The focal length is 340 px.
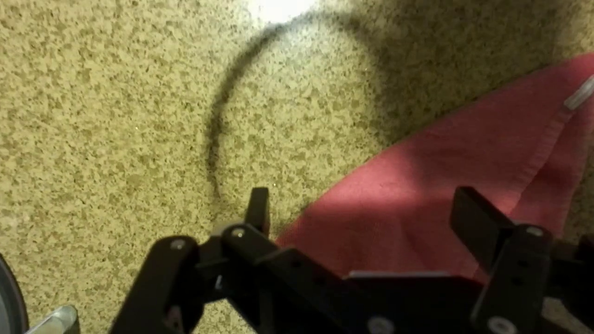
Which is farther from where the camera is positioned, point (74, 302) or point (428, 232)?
point (74, 302)

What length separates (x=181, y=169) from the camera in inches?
12.11

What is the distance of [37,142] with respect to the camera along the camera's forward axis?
0.309 m

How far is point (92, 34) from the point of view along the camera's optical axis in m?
0.288

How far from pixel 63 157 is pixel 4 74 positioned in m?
0.085

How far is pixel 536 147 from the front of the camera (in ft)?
0.918

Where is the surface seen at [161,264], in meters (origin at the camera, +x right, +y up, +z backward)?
(-0.039, -0.028, -0.097)

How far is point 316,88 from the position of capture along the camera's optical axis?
289 millimetres

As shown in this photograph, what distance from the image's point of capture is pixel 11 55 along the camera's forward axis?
0.295 metres

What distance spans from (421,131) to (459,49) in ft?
0.239

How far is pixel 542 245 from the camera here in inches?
4.25

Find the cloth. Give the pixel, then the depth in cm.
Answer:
[399,185], 29.1 cm

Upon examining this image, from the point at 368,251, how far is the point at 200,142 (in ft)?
0.586

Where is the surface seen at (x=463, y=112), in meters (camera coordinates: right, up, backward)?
(0.133, 0.045, -0.276)

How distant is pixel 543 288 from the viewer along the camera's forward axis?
8.4 cm

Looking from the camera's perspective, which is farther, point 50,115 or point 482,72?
point 50,115

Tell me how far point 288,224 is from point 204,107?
129 millimetres

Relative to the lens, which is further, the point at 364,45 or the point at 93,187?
the point at 93,187
